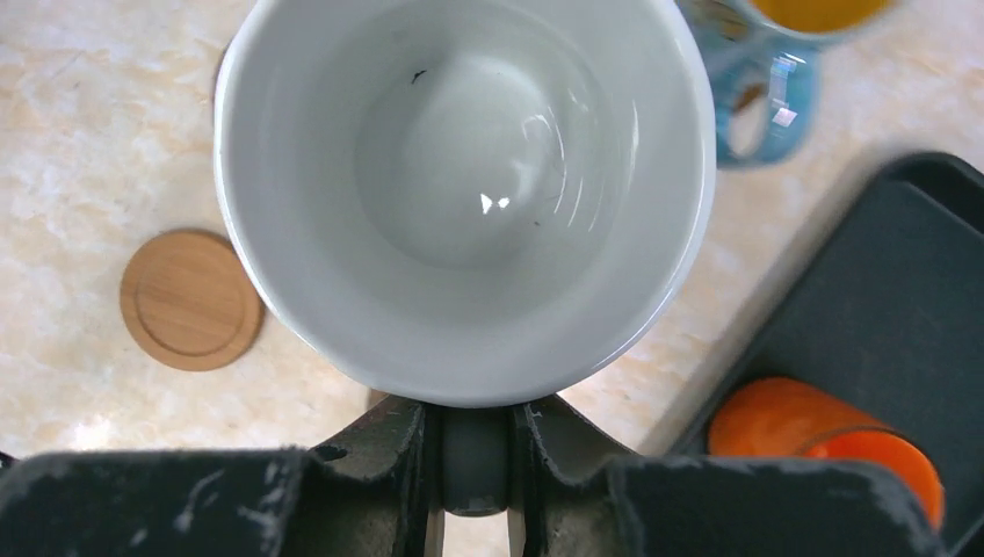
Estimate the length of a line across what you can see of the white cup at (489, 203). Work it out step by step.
Real size ~ 8.7 cm
Endpoints: (222, 203), (710, 203)
Apparent size = 710 - 222 = 488 px
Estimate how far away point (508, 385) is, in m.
0.098
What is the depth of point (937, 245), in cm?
31.7
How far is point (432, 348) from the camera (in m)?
0.107
